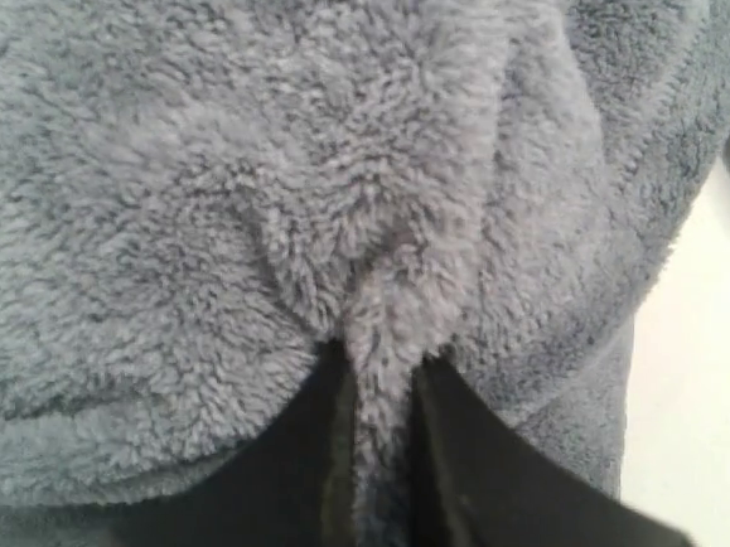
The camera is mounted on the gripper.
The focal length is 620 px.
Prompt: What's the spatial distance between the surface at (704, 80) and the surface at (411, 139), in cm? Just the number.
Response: 7.8

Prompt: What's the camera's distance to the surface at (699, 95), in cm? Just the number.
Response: 14.1

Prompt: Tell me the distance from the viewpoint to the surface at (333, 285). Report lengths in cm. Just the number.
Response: 11.4

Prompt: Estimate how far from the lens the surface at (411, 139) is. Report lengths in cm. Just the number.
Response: 11.3

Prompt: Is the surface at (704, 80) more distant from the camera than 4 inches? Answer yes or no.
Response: yes

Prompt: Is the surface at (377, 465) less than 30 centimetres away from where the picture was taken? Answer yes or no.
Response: yes

